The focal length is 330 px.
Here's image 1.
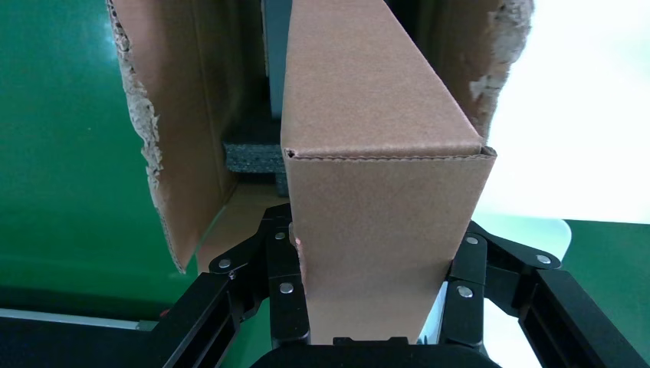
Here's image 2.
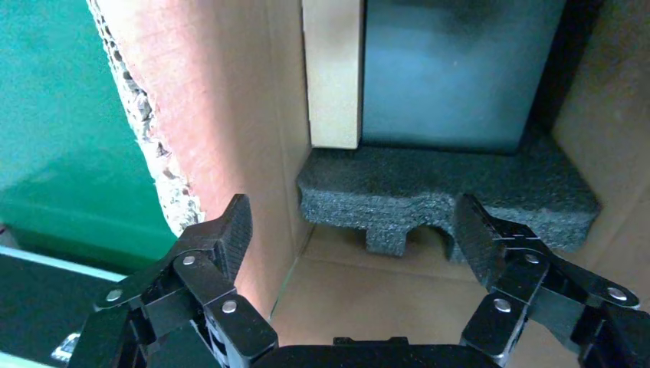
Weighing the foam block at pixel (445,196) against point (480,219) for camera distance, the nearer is point (480,219).
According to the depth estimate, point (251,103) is 20.9cm from the camera.
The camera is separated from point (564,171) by 30.9cm.
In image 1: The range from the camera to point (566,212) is 50.9cm.
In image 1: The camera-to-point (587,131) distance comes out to 45.6cm.
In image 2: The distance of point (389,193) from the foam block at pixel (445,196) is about 4.9cm.
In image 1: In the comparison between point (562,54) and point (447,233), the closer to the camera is point (447,233).
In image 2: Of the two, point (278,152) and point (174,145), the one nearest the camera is point (174,145).
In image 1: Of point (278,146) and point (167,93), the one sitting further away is point (278,146).
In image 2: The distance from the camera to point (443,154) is 34.4cm.
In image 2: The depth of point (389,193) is 30.4cm.
